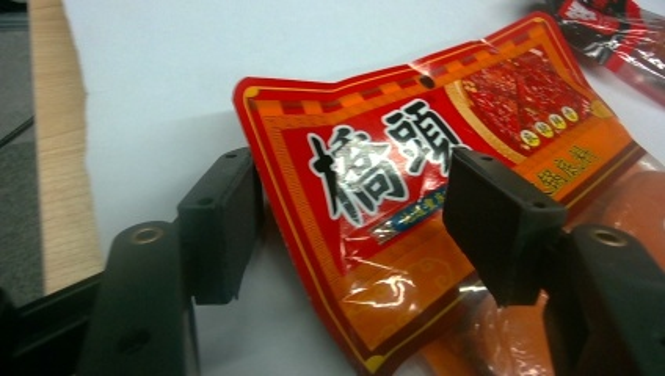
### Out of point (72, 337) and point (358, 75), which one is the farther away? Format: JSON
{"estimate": "point (358, 75)"}

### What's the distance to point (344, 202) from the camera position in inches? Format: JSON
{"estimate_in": 4.1}

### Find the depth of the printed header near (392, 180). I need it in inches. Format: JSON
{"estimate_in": 4.5}

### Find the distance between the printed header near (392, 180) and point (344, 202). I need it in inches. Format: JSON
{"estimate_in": 0.8}

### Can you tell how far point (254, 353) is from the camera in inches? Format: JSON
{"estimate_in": 3.4}

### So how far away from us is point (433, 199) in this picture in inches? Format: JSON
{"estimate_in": 4.6}

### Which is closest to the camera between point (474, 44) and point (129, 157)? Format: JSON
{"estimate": "point (129, 157)"}

